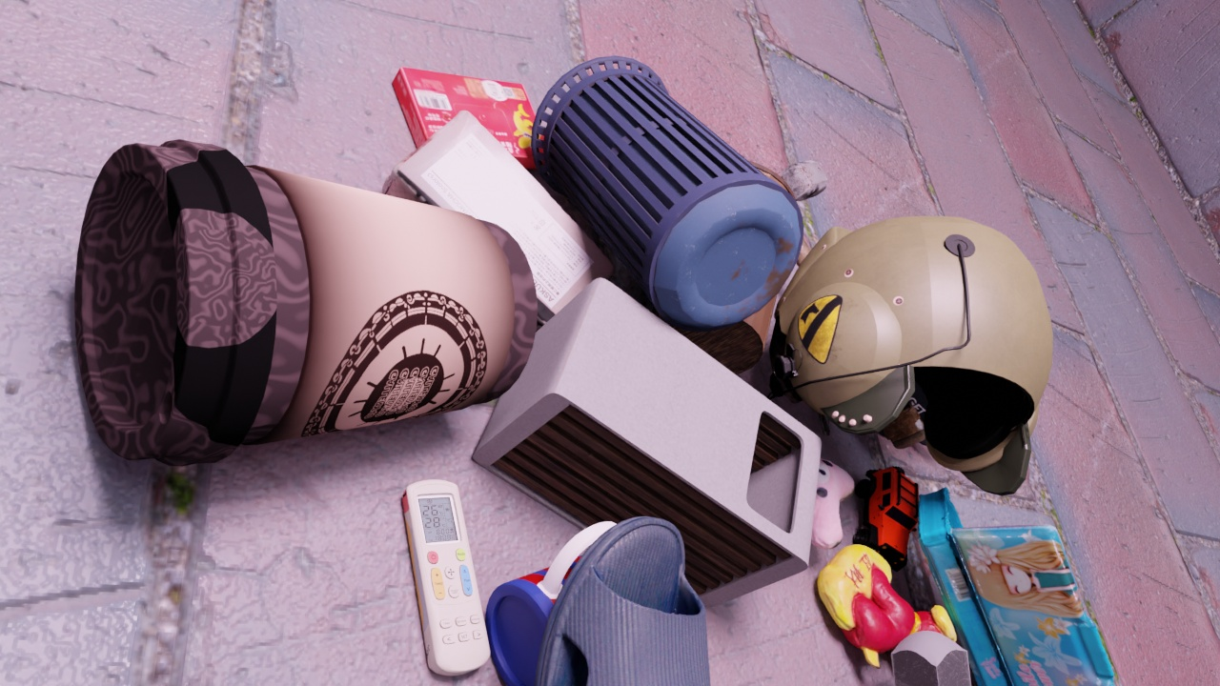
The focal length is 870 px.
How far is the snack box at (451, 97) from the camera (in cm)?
78.7
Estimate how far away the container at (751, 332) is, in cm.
81.2
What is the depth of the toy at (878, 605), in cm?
76.7
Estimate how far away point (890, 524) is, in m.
0.823
